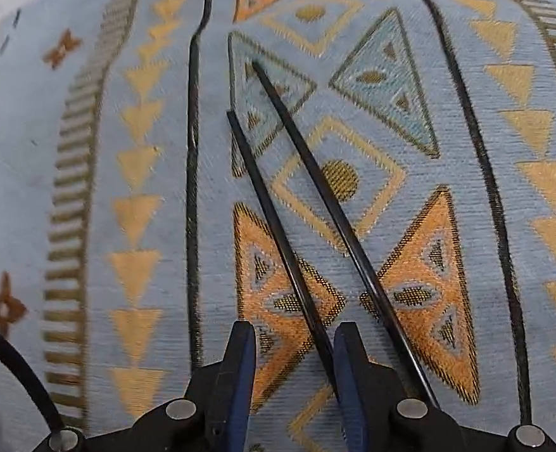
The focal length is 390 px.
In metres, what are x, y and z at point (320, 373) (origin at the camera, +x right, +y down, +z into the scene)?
(0.016, 0.055, 0.138)

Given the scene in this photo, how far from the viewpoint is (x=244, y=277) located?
6.11 inches

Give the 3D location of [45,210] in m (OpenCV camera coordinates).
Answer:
(-0.129, -0.010, 0.189)

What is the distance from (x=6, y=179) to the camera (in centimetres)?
20.7

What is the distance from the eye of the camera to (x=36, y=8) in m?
0.291

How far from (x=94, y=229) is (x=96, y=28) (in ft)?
0.555

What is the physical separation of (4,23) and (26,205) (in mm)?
280

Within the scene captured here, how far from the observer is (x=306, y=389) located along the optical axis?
137 mm

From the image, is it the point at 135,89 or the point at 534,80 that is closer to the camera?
the point at 534,80

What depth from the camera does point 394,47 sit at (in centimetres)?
16.8

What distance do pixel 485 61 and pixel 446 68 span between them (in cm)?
2.2

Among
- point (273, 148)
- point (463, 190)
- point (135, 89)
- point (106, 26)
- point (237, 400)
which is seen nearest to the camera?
point (237, 400)

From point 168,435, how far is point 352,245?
101 millimetres

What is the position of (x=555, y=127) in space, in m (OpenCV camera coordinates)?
(0.126, -0.046, 0.142)

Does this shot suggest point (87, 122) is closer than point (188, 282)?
No

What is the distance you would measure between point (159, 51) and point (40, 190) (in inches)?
4.16

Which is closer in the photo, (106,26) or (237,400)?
(237,400)

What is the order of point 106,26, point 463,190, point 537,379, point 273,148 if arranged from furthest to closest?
point 106,26 → point 273,148 → point 463,190 → point 537,379

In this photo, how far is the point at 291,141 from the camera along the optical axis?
16.9 cm

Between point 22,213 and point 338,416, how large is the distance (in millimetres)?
199

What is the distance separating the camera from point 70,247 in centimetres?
17.8

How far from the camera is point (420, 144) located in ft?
0.508

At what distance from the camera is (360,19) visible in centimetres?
17.5
